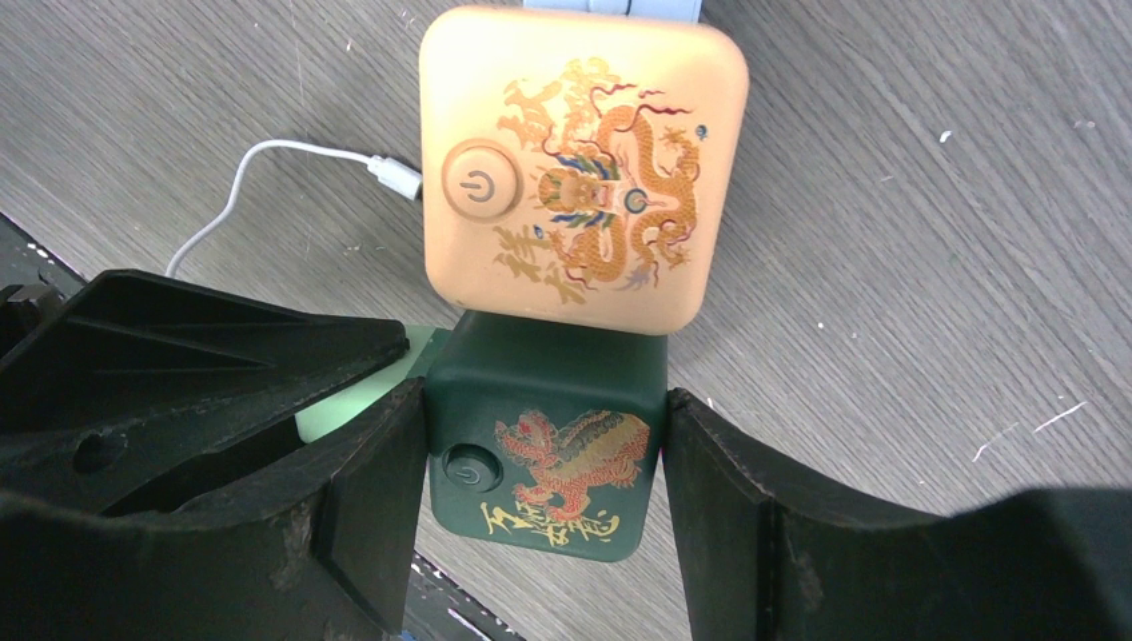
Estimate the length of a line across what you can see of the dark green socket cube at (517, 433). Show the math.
Physical size ≈ 5.4 cm
Endpoints: (427, 421), (658, 452)
Size in pixels = √((658 − 427)² + (452 − 421)²) = 233 px
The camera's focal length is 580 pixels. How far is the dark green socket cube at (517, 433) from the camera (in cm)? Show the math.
Depth = focal length × physical size ÷ size in pixels = 580 × 5.4 ÷ 233 = 13.4 cm
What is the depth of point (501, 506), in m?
0.145
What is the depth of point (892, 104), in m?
0.160
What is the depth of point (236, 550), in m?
0.062
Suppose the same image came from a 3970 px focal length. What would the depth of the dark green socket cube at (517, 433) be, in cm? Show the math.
Depth = focal length × physical size ÷ size in pixels = 3970 × 5.4 ÷ 233 = 92.0 cm
